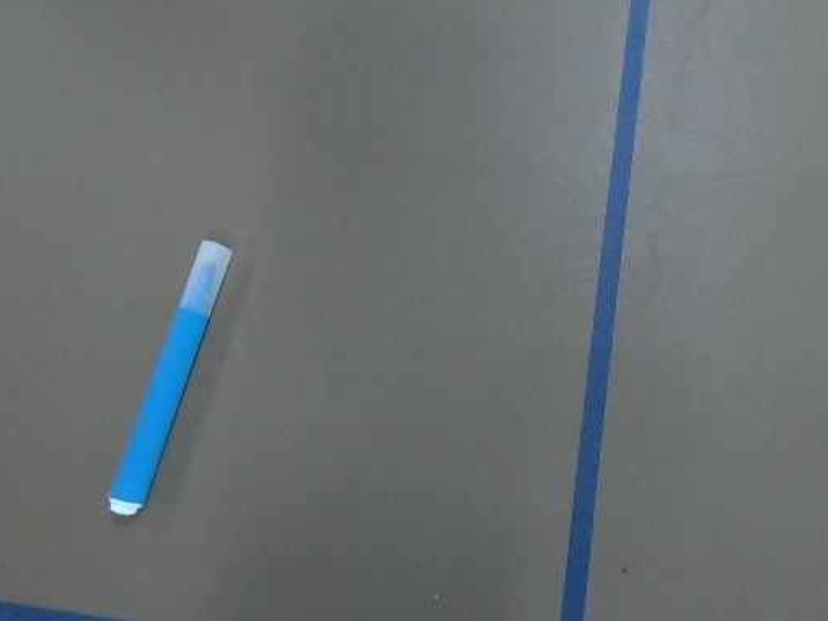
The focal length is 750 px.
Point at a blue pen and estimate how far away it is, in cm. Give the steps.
Pixel: (140, 460)
Opposite edges: (122, 513), (217, 243)
Size in pixels = √((217 - 122)² + (513 - 243)²) = 286 px
Actual size ≈ 13.3 cm
Distance = focal length × actual size / size in pixels = 750 × 13.3 / 286 = 34.9 cm
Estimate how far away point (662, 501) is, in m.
0.344
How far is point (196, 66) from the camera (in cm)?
40.4
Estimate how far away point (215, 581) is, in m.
0.343
